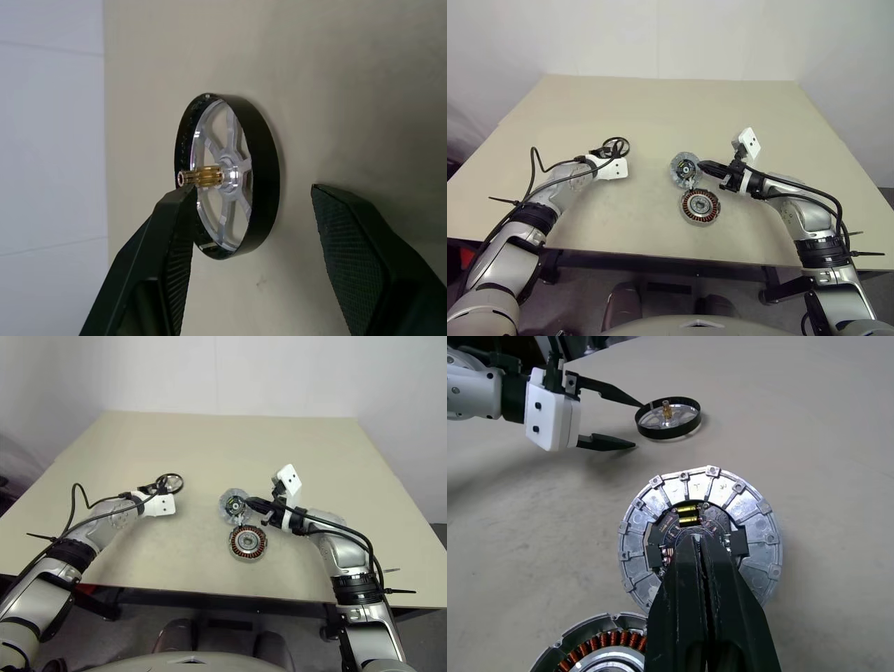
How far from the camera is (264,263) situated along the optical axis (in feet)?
0.455

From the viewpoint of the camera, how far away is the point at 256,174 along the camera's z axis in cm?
12.0

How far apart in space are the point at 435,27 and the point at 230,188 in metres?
0.109

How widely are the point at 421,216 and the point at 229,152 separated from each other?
0.095 meters

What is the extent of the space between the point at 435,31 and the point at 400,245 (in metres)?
0.058

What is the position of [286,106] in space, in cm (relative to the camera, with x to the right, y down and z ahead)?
(2.7, -2.8, 12.0)

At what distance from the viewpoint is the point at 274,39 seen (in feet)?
0.404

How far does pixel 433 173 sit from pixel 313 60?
5.8 centimetres

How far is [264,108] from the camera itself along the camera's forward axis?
0.437 feet

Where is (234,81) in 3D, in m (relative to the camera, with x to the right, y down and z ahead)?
(0.007, -0.049, 0.154)

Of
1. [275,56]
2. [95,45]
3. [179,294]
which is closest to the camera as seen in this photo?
[179,294]

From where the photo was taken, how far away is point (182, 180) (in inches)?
5.95

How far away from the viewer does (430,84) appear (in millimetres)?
75

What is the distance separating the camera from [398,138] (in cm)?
8.2

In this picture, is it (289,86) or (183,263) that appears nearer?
(183,263)

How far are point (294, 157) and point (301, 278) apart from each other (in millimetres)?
51

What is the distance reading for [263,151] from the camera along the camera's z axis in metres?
0.123

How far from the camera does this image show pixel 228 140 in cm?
15.2

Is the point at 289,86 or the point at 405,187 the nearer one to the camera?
the point at 405,187

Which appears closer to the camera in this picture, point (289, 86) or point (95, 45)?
point (289, 86)

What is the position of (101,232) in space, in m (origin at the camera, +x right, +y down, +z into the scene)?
(-0.298, 0.156, 0.666)

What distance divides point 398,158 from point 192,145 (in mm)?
133

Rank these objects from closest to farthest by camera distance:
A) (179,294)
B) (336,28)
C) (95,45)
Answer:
(179,294)
(336,28)
(95,45)
